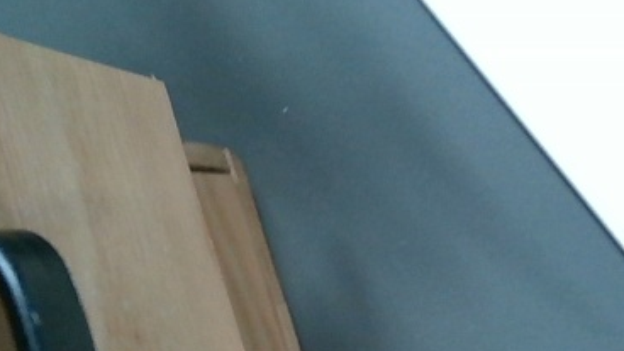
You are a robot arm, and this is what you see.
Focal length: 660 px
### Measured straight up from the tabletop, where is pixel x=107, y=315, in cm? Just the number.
21.8

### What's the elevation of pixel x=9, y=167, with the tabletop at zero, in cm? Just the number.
23.3

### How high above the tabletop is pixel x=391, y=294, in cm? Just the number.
0.0

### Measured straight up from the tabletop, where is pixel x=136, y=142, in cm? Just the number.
18.2

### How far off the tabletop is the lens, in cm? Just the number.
36.1

